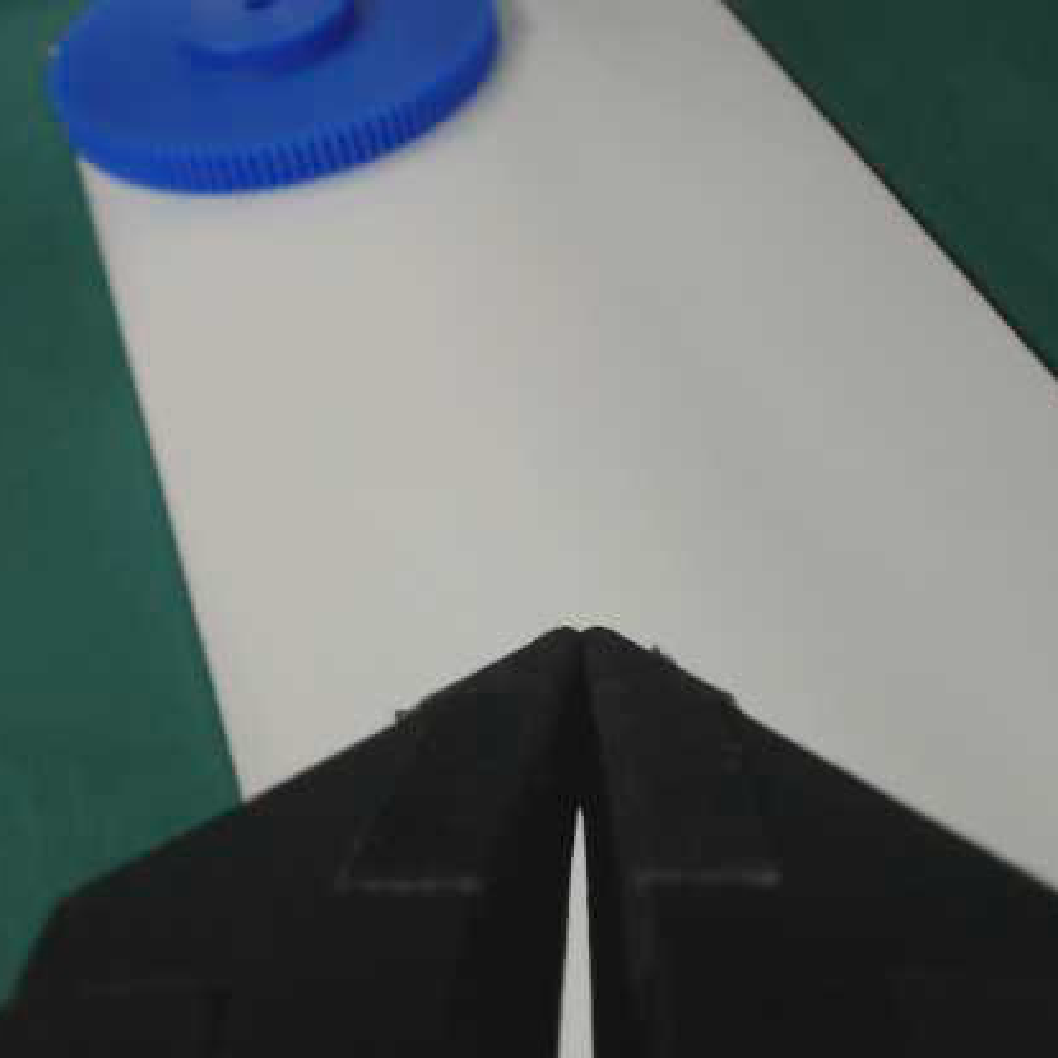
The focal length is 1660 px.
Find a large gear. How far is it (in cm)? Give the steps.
Location: (271, 87)
Edges: (52, 96), (470, 96)
Apparent size = 470 - 52 = 418 px
Real size ≈ 13.5 cm
Distance from the camera = focal length · real size / apparent size = 1660 · 13.5 / 418 = 53.6 cm
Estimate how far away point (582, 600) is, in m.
0.376
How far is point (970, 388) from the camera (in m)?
0.396
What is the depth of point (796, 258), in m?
0.435
